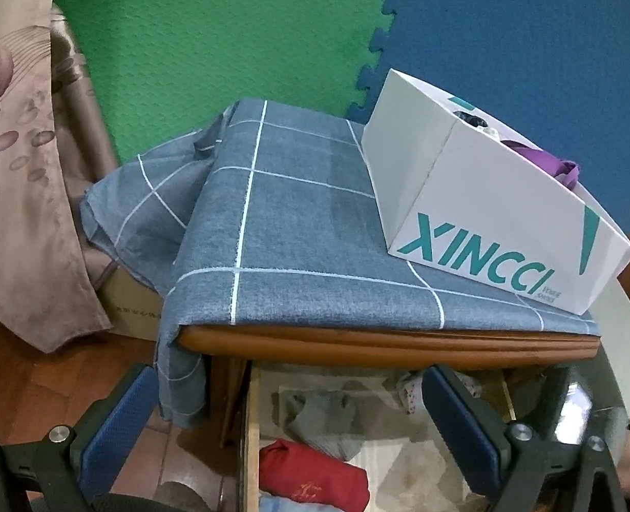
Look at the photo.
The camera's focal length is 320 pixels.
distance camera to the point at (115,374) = 54 cm.
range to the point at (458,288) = 22 cm.
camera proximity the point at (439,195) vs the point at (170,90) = The point at (439,195).
